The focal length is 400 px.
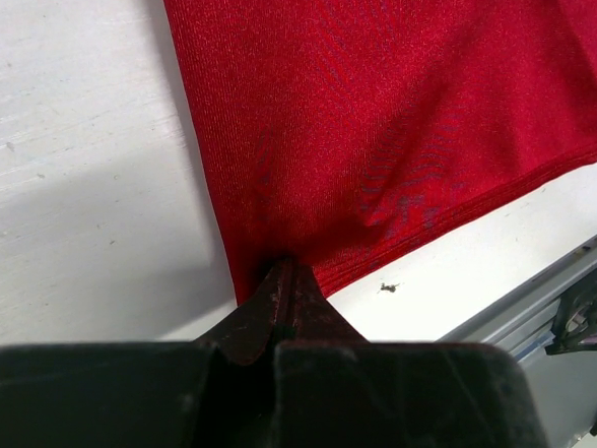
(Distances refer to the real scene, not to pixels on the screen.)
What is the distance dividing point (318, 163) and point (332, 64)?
32mm

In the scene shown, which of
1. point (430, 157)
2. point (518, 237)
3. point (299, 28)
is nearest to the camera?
point (299, 28)

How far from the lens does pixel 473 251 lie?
218 millimetres

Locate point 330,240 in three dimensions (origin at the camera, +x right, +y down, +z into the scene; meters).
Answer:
(0.013, 0.006, 0.155)

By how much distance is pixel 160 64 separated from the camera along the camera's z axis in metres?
0.10

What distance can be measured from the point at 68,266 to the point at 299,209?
7.2 centimetres

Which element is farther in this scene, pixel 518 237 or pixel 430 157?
pixel 518 237

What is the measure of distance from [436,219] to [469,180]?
0.079ft

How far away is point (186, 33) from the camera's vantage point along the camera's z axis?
9.9 cm

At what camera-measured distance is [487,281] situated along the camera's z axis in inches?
9.61

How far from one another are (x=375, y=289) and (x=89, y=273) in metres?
0.12

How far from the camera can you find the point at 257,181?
0.420 ft

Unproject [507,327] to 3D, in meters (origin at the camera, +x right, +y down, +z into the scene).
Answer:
(0.161, 0.080, 0.301)

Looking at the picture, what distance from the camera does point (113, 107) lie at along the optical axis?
3.90 inches

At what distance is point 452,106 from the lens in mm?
157

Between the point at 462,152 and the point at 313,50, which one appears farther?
the point at 462,152

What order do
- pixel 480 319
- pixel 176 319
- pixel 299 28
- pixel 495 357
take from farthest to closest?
1. pixel 480 319
2. pixel 176 319
3. pixel 299 28
4. pixel 495 357

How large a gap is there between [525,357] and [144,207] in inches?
14.25

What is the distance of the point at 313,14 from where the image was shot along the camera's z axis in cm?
11.3

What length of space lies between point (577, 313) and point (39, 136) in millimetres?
403

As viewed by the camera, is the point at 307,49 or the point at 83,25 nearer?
the point at 83,25

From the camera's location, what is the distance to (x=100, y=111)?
0.322ft

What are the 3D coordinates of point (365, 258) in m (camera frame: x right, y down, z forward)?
(0.029, 0.015, 0.170)
